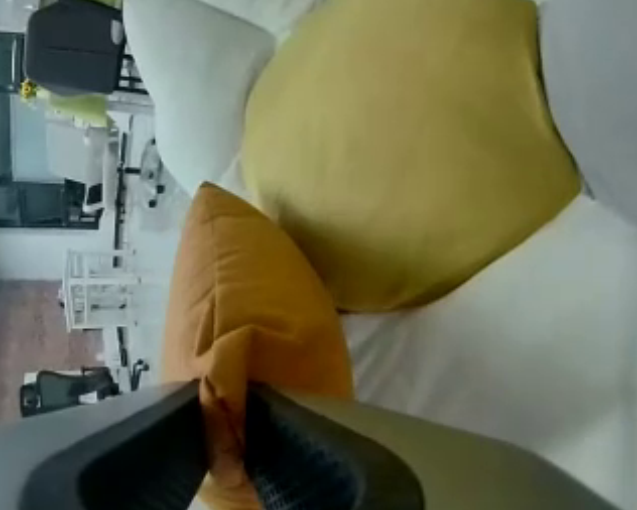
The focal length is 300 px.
**Which of the spot at pixel (13,371) and the yellow pillow at pixel (412,142) is at the greater distance from the camera? Answer in a sentence.**
In this photo, of the spot at pixel (13,371) and the yellow pillow at pixel (412,142), the more distant one is the spot at pixel (13,371).

**Which would the camera see as farther away: the spot at pixel (45,388) or the spot at pixel (470,25)? Answer in a sentence.**
Seen from the camera, of the spot at pixel (45,388) and the spot at pixel (470,25) the further one is the spot at pixel (45,388).

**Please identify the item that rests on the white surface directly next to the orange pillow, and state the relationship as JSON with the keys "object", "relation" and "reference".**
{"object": "yellow pillow", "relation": "next to", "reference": "orange pillow"}

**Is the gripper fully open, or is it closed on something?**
Closed on something.

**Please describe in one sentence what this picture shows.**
A gripper is holding an orange pillow beside a yellow pillow and pale pillows on a white surface, with an office-like room containing chairs visible in the background.

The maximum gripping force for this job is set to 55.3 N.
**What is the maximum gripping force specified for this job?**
The maximum gripping force is 55.3 N.

